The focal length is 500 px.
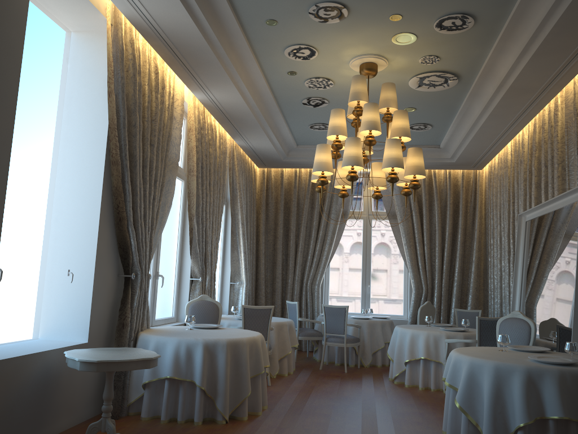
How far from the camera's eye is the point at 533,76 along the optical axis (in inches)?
240

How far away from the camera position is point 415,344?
7455mm

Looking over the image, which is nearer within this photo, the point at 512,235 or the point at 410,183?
the point at 410,183

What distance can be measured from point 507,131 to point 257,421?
20.0 feet

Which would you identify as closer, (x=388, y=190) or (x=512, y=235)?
(x=512, y=235)

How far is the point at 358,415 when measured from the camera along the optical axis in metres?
5.62

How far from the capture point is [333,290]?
17771mm

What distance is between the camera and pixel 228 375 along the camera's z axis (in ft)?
16.9

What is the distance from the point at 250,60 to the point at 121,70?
1.83 meters

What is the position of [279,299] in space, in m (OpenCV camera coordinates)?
(-0.21, 1.81, 11.02)

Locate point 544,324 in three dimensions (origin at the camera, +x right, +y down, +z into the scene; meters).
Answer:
(3.19, 1.33, 6.24)

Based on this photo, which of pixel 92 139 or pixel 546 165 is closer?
pixel 92 139

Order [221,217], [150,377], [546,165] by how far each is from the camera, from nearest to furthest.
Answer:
[150,377], [546,165], [221,217]

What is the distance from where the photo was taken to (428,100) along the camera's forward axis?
770 centimetres

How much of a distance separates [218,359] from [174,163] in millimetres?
2827

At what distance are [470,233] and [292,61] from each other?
6315mm

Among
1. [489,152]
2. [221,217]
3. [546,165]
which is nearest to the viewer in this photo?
[546,165]

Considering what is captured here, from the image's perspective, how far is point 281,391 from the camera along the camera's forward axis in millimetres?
6674

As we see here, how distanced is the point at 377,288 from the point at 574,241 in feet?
39.8

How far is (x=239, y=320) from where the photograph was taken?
7860 mm

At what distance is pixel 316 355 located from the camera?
383 inches

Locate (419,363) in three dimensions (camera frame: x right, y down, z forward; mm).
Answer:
(1942, 2177, 7440)

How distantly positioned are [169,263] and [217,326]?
209 centimetres
